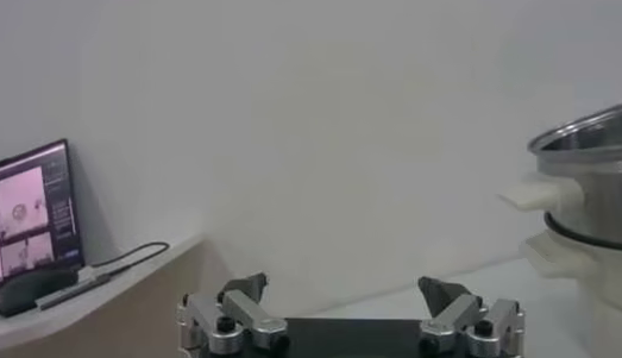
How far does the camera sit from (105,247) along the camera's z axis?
2.544 feet

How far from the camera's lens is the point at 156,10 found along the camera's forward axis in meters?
0.712

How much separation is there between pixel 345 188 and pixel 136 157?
397mm

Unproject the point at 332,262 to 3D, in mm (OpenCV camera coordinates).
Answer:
(39, 148, 695)

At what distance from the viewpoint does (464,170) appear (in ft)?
2.083

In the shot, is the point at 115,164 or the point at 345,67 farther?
the point at 115,164

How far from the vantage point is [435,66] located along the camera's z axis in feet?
2.059

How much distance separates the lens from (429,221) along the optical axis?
0.654 m

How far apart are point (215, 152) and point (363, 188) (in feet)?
0.896

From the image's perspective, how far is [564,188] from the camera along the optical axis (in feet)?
0.936

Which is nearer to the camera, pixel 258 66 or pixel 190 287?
pixel 258 66

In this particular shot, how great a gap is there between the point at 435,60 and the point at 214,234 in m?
0.494

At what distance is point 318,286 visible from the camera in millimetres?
704

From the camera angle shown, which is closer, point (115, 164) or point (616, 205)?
point (616, 205)

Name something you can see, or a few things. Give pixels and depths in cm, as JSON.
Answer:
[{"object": "laptop", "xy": [5, 227], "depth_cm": 76.7}]

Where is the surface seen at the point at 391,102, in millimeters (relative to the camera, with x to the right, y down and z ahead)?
(135, -126, 648)

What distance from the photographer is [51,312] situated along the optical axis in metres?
0.436

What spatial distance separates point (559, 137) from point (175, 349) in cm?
74.6
